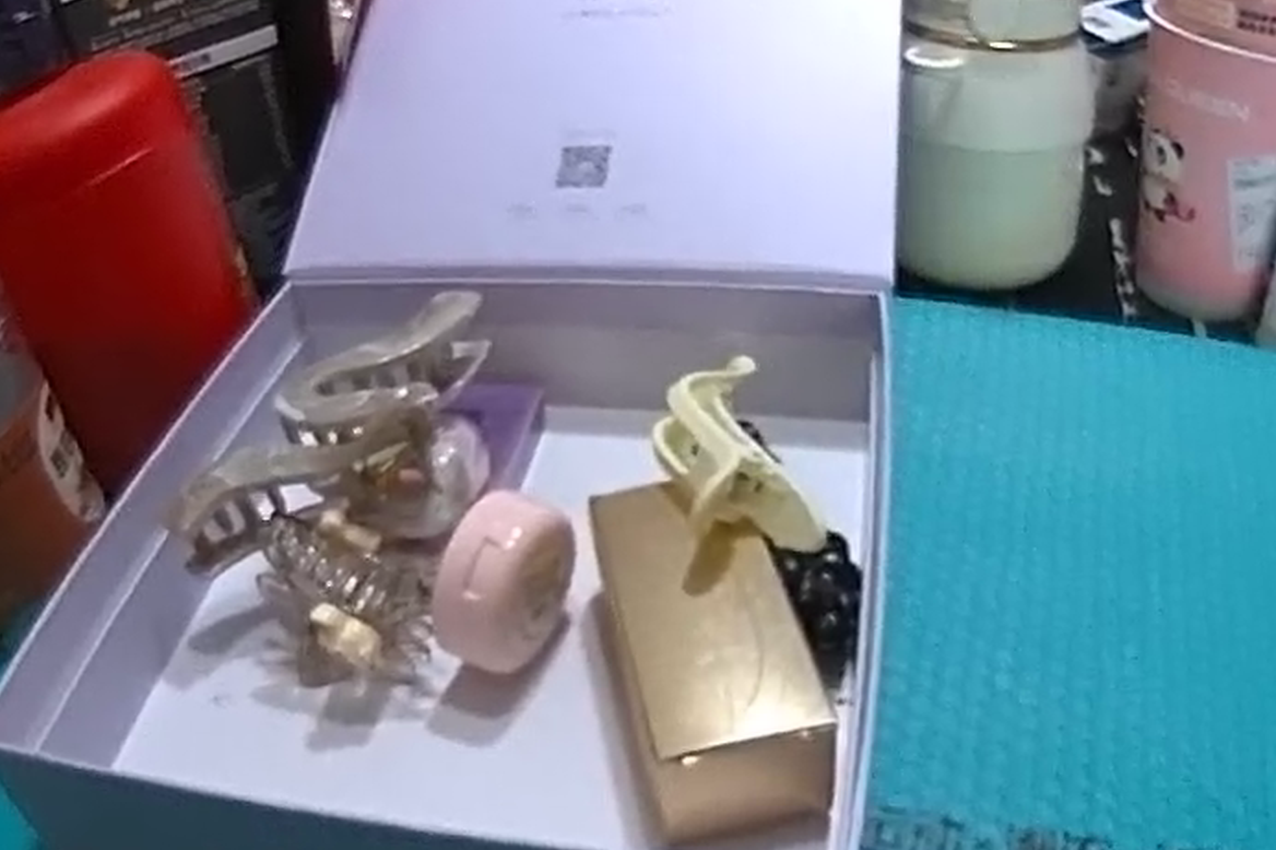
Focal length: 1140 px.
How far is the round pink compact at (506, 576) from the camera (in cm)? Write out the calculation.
Physical size ≈ 5.1 cm
Edges: (464, 668), (542, 501)
Apparent size = sqrt((542 - 464)^2 + (668 - 501)^2) = 184 px
Distance from the camera = focal length * physical size / apparent size = 1140 * 5.1 / 184 = 31.6 cm
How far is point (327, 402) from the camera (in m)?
0.33
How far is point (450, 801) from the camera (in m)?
0.29
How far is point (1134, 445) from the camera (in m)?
0.39
